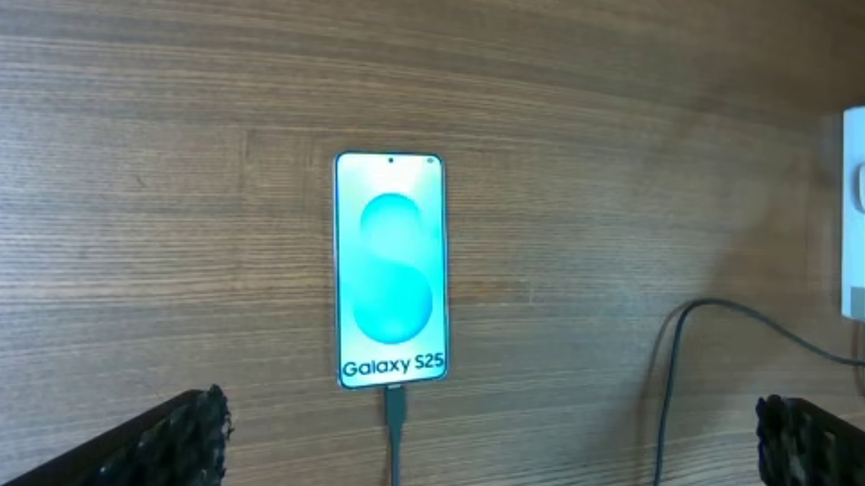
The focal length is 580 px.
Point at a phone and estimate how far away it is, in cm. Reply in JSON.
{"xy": [390, 260], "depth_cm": 36.8}
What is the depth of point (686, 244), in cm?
47.6
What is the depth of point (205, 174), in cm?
33.1
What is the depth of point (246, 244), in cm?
33.9
